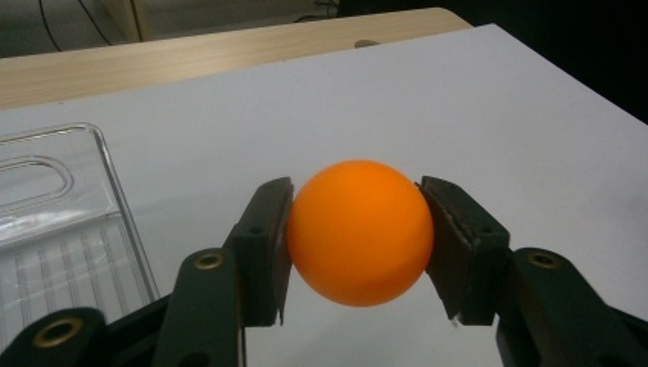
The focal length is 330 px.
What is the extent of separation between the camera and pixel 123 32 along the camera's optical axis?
1323mm

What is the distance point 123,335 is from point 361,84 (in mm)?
334

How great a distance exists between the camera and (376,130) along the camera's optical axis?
31.6 centimetres

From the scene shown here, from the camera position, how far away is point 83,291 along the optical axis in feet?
0.592

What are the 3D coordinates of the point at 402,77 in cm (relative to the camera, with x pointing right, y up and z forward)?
(9.1, 12.3, 38.3)

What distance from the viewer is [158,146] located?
25.1 cm

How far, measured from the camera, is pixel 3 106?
27.3 centimetres

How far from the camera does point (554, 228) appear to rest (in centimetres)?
28.6

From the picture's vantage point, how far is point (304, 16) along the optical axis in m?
1.876

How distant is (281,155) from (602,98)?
47.3 centimetres

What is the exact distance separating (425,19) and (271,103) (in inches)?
15.38

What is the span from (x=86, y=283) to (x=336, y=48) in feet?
1.247

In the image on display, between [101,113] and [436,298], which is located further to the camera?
[101,113]

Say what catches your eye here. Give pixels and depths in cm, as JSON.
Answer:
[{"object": "orange ball", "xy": [359, 231], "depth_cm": 6.8}]

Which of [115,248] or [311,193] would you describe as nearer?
[311,193]

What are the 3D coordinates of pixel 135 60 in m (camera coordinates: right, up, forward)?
(-0.195, 0.127, 0.340)

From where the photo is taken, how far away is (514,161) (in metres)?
0.332

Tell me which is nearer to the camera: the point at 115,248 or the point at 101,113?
the point at 115,248
